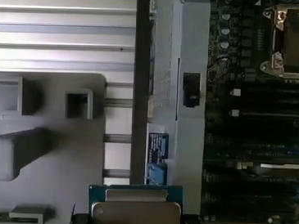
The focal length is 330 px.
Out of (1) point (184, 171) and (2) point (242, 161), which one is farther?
(2) point (242, 161)

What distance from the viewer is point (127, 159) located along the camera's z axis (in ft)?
1.180

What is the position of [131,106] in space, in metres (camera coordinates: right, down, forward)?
(-0.021, -0.006, 0.360)

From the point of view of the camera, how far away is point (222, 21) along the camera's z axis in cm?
34.7

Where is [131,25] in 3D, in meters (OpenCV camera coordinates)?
(-0.020, -0.096, 0.360)

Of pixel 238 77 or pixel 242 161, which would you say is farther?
pixel 238 77

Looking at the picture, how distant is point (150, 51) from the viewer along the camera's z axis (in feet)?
1.100

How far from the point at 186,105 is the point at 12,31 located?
248 mm

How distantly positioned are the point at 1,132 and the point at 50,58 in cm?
9.8

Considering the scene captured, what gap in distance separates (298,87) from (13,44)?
1.011 ft

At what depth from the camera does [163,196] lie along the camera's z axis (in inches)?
6.27

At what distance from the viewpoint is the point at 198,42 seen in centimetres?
19.1

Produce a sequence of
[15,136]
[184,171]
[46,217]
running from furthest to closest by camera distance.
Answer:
[46,217] → [15,136] → [184,171]

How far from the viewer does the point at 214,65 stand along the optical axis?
0.346 m

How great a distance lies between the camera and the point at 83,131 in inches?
13.74

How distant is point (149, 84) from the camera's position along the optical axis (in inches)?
13.52

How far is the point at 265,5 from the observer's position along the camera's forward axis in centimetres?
35.3

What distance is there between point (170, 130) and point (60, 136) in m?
0.179

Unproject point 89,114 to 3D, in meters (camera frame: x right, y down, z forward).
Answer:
(-0.058, 0.002, 0.312)

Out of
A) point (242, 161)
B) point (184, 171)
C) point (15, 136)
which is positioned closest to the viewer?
point (184, 171)

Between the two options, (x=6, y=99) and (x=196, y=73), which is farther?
(x=6, y=99)

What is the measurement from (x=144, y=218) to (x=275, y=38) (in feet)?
0.884

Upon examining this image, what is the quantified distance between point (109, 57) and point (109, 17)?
1.73 inches
